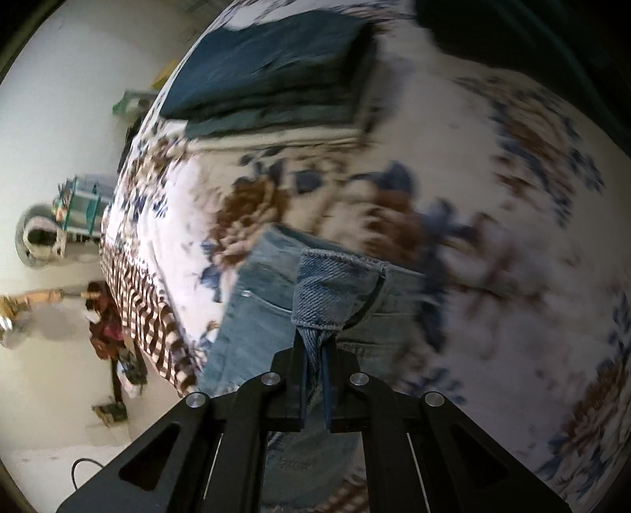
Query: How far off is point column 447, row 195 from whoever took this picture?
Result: 19 centimeters
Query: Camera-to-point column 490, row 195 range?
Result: 17 centimeters
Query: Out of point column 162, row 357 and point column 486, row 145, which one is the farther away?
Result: point column 162, row 357
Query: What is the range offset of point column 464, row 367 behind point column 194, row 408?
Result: 11 centimeters
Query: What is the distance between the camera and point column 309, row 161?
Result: 27 centimeters
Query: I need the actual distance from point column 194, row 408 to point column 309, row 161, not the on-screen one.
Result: 27 centimeters
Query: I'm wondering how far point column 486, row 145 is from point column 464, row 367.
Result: 21 centimeters
